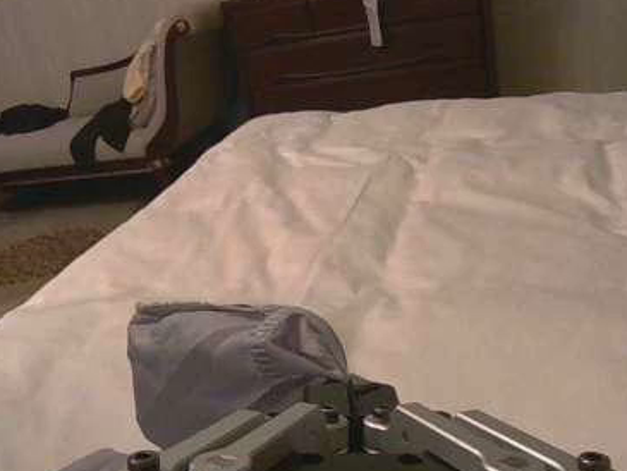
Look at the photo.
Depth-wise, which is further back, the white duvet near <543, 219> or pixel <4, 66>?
pixel <4, 66>
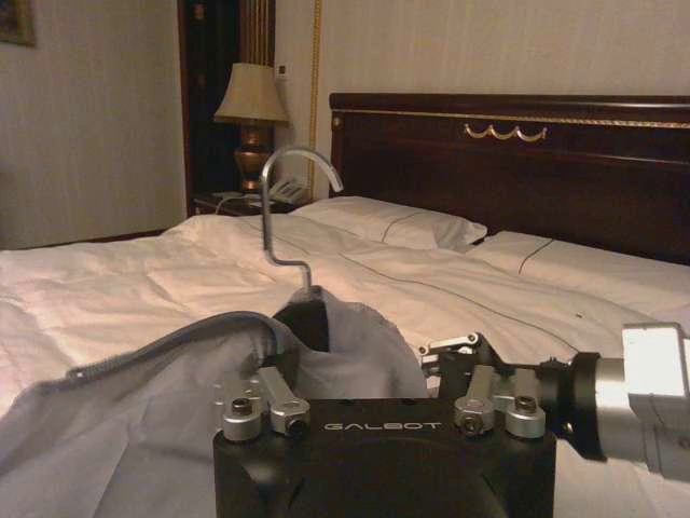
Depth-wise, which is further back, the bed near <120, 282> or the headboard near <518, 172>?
headboard
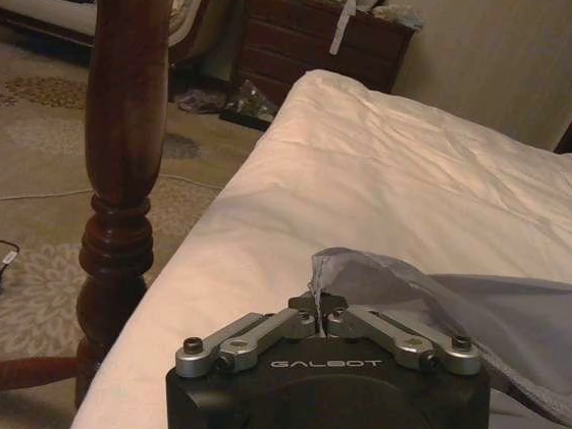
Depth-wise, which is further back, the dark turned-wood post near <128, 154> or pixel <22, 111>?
pixel <22, 111>
